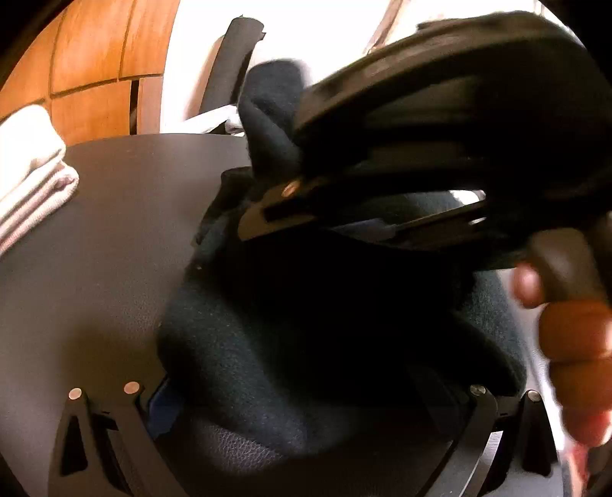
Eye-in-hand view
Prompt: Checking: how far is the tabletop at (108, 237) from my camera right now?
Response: roughly 15.3 centimetres

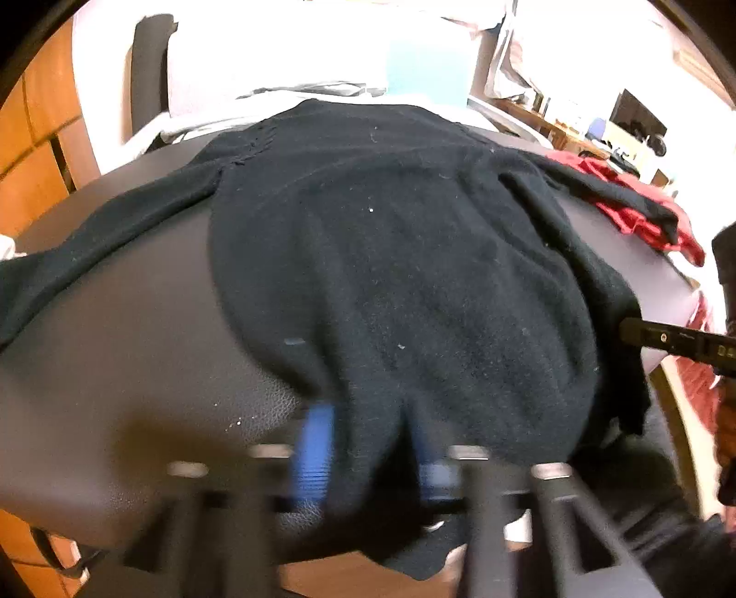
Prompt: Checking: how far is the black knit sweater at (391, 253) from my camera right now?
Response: roughly 17.9 centimetres

